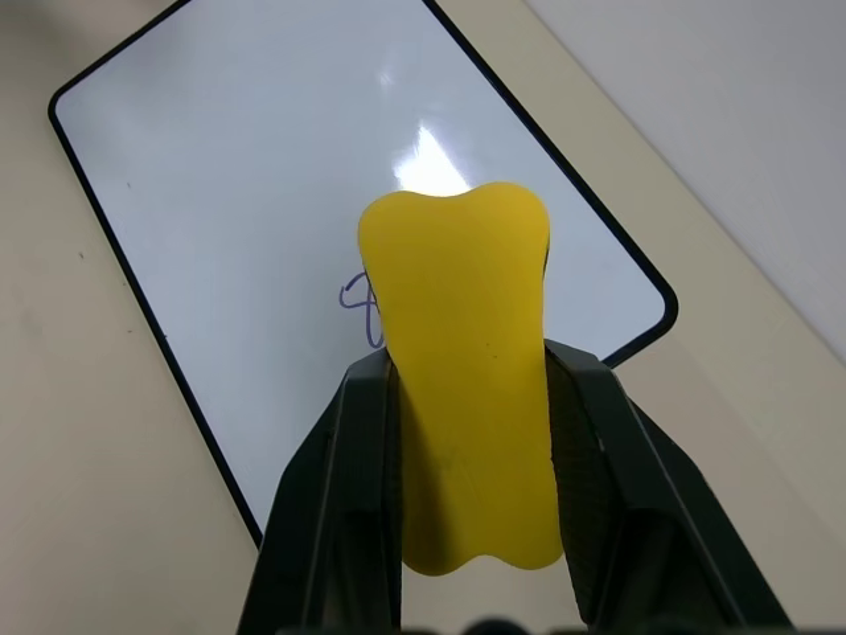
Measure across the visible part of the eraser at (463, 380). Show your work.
Real size ~ 6.2 cm
Edges: (451, 196), (476, 556)
Apparent size = sqrt((476 - 451)**2 + (556 - 196)**2) = 361 px
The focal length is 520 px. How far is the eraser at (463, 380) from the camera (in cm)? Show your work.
Depth = focal length * real size / apparent size = 520 * 6.2 / 361 = 8.9 cm
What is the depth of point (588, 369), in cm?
8.0
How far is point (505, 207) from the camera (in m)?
0.09
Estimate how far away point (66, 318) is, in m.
0.26
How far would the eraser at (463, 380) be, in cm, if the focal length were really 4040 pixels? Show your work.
Depth = focal length * real size / apparent size = 4040 * 6.2 / 361 = 69.4 cm
